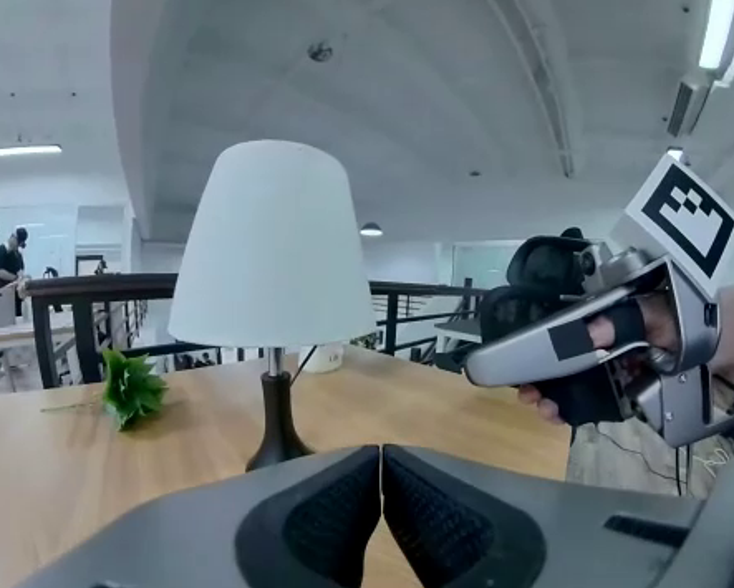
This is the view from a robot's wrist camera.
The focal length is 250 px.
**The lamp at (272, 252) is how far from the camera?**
approx. 18.5 cm

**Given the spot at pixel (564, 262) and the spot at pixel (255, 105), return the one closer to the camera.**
the spot at pixel (564, 262)

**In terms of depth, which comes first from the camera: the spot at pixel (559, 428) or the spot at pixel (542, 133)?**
the spot at pixel (559, 428)

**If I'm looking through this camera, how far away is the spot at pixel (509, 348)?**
approx. 14.0 cm

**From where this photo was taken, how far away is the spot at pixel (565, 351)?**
approx. 11.9 cm

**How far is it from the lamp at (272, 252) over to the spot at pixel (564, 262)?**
approx. 81.7 cm

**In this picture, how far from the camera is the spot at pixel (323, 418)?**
approx. 43.6 cm

